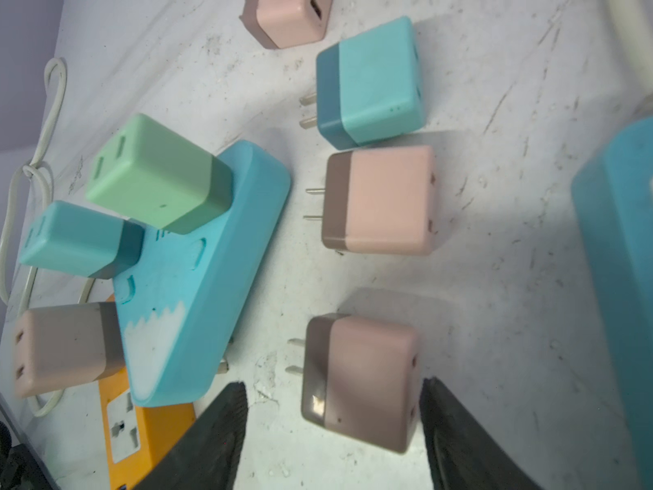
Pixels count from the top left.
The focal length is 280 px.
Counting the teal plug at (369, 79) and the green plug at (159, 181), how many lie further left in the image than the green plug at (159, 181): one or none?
none
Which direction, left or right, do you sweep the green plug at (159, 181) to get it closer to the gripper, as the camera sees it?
right
